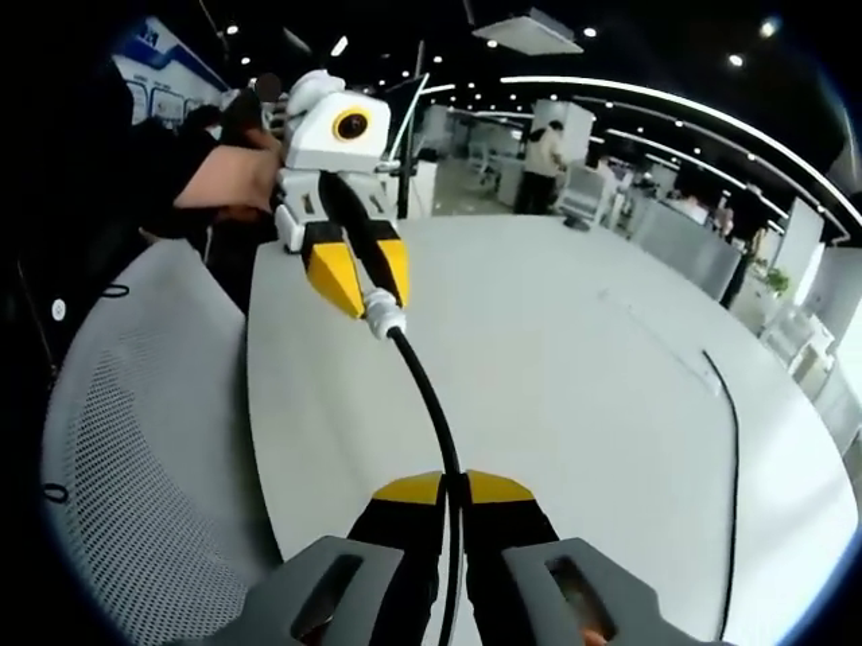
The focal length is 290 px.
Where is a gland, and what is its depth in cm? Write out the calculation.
Position in the image: (387, 320)
Edge pixels: (365, 319), (399, 306)
Size in the image = √((399 - 365)² + (319 - 306)²) = 36 px
Actual size ≈ 2.0 cm
Depth = focal length · actual size / size in the image = 290 · 2.0 / 36 = 16.1 cm
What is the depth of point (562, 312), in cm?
42.0
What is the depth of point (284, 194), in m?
0.16
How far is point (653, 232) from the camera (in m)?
0.84
